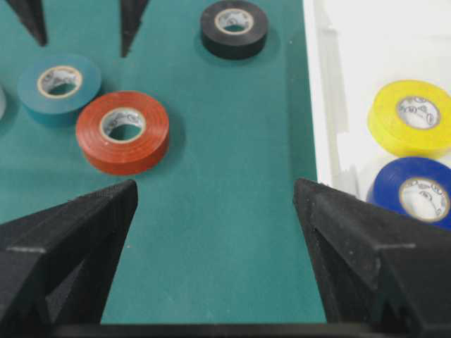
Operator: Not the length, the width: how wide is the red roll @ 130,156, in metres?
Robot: I'd put it at 0.071 metres.
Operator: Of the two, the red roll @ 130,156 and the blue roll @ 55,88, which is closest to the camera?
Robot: The red roll is closer to the camera.
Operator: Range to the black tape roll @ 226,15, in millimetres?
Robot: 442 millimetres, roughly.
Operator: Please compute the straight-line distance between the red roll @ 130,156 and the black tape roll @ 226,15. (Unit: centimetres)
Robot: Close to 18.4 centimetres.
